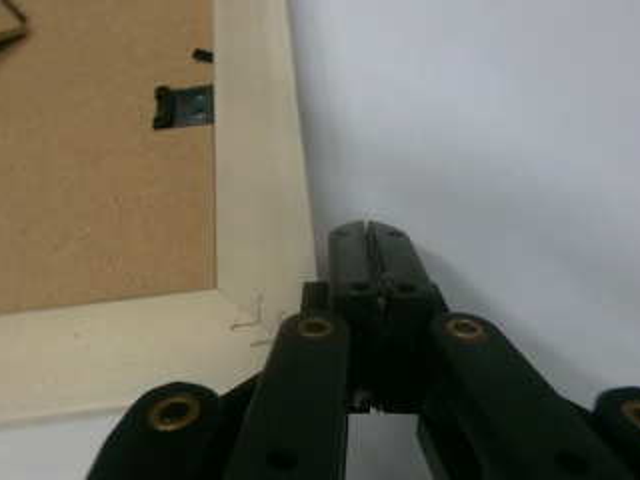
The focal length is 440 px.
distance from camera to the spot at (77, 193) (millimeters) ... 161
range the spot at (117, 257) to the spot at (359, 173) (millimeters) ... 88
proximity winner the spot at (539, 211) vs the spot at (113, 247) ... spot at (539, 211)
